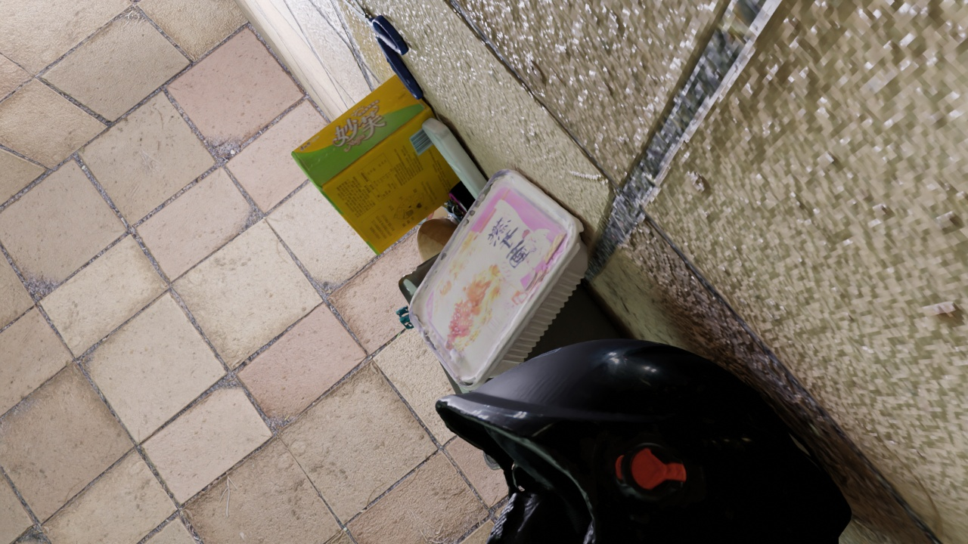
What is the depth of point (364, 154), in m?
0.831
